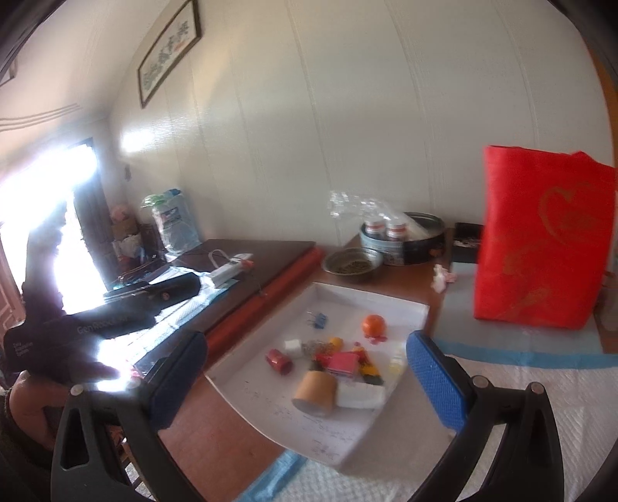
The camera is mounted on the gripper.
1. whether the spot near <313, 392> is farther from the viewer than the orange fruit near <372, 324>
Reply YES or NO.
NO
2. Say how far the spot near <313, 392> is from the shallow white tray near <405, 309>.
The distance is about 22.7 cm.
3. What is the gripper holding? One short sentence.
The gripper isn't holding anything.
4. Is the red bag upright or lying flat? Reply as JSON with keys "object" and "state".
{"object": "red bag", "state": "upright"}
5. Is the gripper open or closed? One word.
Open
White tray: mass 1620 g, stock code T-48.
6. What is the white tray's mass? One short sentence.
The white tray's mass is 1620 g.
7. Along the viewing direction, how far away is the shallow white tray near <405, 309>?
It's about 39.3 cm away.
